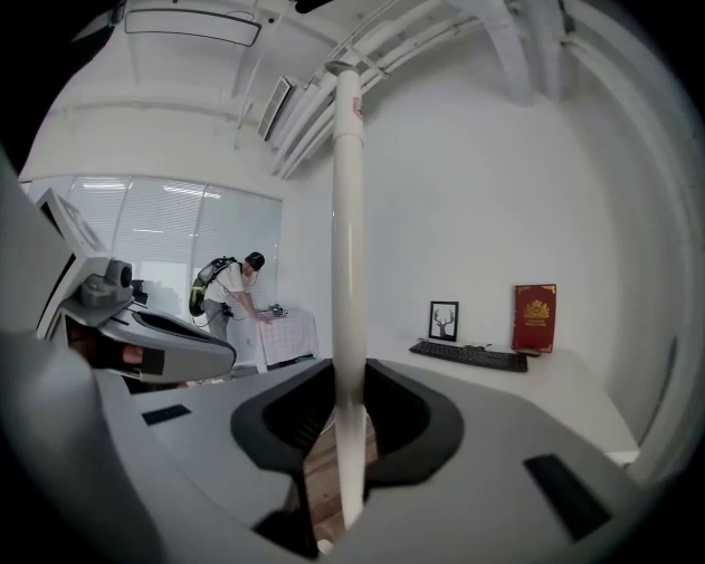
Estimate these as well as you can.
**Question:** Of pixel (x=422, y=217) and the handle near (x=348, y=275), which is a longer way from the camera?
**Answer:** Pixel (x=422, y=217).

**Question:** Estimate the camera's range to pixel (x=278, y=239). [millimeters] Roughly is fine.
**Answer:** 2226 mm.

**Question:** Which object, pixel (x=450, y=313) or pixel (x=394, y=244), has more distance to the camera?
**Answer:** Pixel (x=394, y=244).

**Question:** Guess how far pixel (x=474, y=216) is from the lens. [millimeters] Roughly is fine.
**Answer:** 691 mm.

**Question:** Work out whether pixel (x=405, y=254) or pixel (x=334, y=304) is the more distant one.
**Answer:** Pixel (x=405, y=254).

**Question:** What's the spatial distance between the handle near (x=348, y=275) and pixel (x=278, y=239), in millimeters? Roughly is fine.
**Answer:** 2444 mm.

